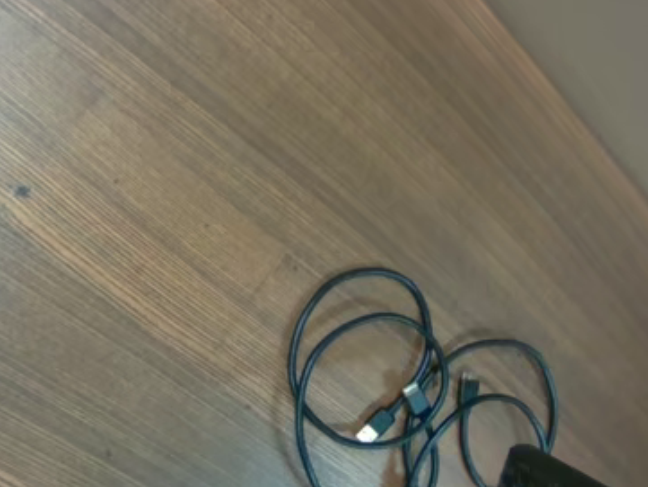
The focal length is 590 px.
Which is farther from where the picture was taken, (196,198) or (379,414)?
(379,414)

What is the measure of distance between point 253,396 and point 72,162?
0.198 meters

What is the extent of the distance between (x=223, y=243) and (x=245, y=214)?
26mm

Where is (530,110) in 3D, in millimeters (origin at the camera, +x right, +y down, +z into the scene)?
(176, -115, 546)

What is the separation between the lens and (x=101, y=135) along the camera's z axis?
1.153 feet

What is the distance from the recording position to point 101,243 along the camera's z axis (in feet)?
1.145

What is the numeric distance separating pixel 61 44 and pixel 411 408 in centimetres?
35.6

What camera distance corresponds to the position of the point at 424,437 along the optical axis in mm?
477

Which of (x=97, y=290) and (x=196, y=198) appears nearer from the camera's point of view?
(x=97, y=290)

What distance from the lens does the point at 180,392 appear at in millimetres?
373

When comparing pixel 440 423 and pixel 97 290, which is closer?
pixel 97 290

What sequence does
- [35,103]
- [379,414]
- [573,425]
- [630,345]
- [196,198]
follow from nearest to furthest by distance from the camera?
[35,103]
[196,198]
[379,414]
[573,425]
[630,345]

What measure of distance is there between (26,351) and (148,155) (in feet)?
0.472

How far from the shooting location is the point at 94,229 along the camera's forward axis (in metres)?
0.347

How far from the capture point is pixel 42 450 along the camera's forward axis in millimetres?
326

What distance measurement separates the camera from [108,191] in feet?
1.156

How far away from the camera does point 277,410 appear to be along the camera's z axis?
0.409 m

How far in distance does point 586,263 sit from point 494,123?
0.533 ft

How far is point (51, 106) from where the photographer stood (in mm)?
336

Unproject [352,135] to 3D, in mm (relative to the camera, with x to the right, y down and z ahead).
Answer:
(19, -81, 449)

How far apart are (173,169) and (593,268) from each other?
408mm

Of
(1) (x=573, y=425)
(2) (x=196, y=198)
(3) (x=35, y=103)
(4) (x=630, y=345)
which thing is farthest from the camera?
(4) (x=630, y=345)

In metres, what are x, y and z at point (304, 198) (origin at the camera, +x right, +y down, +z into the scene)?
(-0.016, -0.032, 0.426)
